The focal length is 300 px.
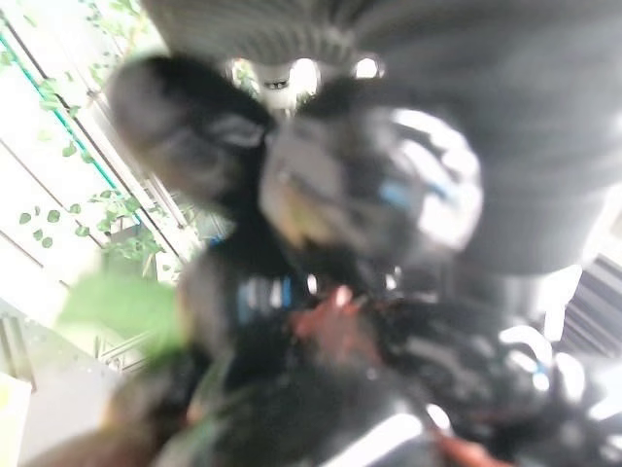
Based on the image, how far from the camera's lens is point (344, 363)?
6.6 centimetres

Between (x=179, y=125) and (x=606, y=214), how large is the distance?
9.1 cm

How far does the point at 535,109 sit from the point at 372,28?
0.031 metres

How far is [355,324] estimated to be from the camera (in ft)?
0.241

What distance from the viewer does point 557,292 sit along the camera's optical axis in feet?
0.220

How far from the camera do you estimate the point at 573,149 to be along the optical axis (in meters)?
0.054

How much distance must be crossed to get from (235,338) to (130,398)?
0.109 feet

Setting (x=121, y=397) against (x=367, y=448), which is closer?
(x=367, y=448)

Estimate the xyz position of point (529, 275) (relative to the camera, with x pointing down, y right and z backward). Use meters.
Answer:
(0.005, 0.044, -0.064)

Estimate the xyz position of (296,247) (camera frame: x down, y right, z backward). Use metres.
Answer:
(-0.001, -0.005, -0.074)

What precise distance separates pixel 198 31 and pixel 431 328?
83mm

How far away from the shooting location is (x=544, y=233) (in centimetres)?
6.1

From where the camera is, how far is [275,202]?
6.9 cm

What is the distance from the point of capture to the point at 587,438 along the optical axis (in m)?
0.066

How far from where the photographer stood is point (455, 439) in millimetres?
67

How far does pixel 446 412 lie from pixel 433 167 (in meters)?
0.054

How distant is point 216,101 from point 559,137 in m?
0.067

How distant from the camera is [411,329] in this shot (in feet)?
0.229

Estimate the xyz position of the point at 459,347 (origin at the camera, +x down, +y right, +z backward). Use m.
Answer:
(0.021, 0.031, -0.066)
